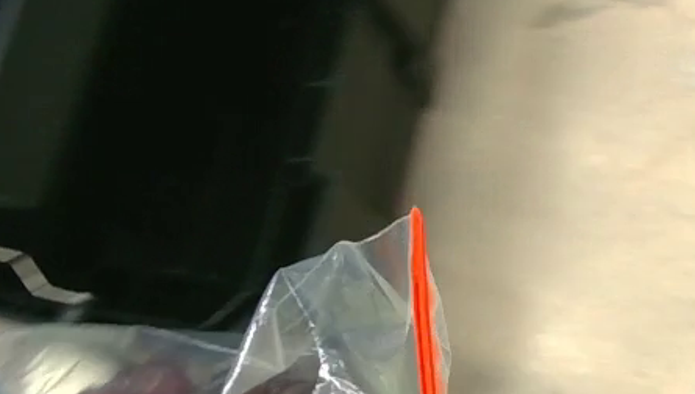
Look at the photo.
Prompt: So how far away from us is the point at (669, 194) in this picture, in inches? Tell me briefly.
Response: The camera sees the point at (669, 194) at a depth of 11 inches.

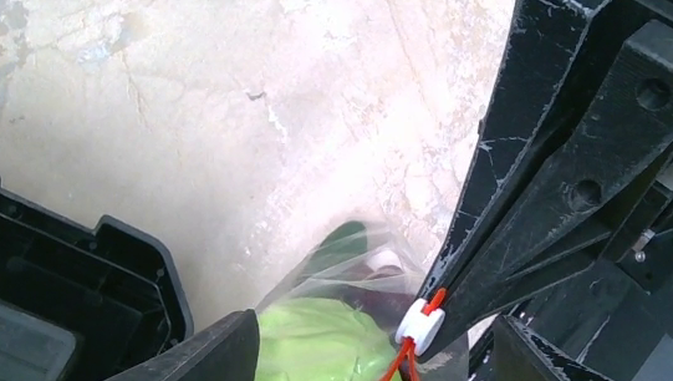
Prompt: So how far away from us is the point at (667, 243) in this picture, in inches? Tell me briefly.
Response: The camera sees the point at (667, 243) at a depth of 17 inches.

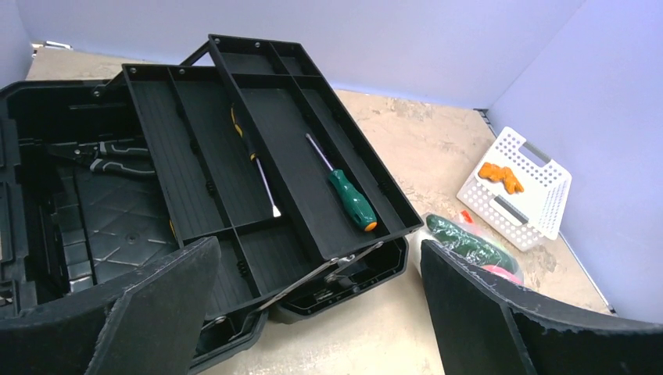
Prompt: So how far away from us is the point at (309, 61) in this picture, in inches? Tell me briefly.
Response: The camera sees the point at (309, 61) at a depth of 21 inches.

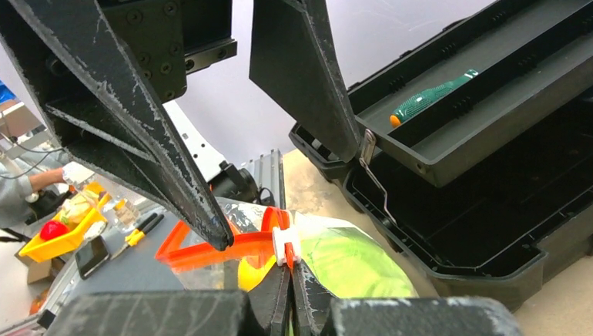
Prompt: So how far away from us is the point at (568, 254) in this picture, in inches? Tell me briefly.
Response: The camera sees the point at (568, 254) at a depth of 11 inches.

